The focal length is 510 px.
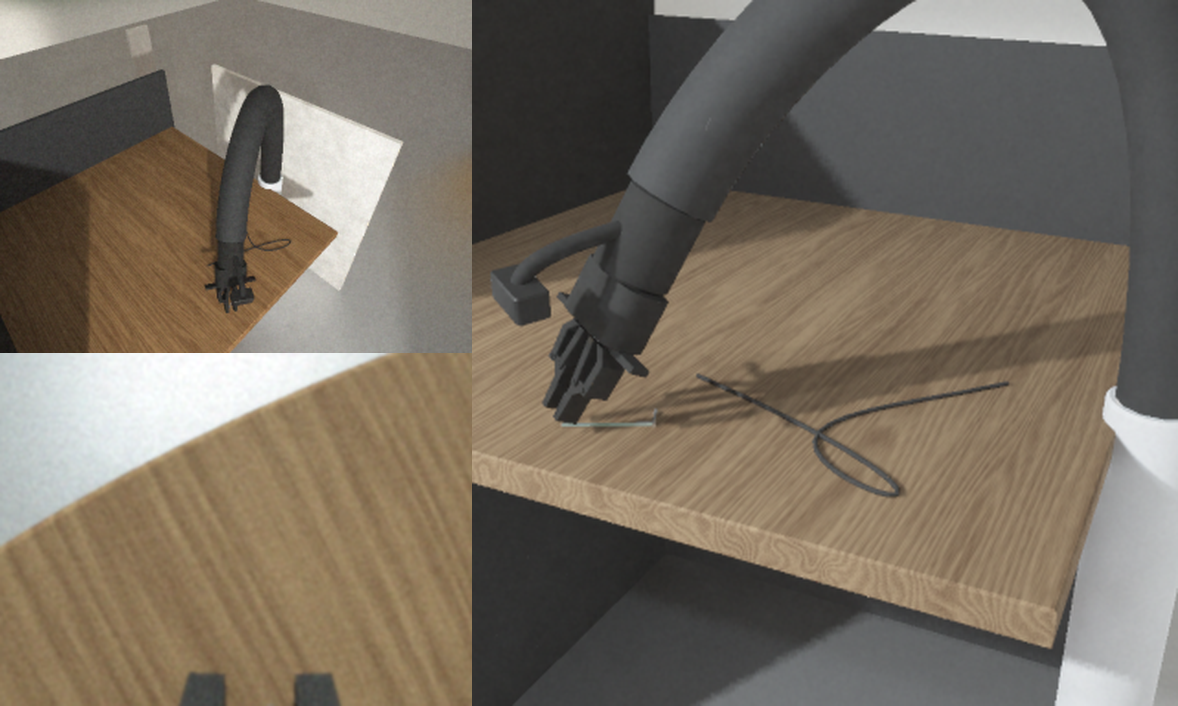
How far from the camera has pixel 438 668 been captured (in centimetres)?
12.2

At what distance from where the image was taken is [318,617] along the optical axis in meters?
0.118

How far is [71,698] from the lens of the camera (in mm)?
109

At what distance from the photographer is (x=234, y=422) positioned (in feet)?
0.393

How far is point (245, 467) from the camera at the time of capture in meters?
0.119

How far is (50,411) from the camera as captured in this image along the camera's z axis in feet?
2.755
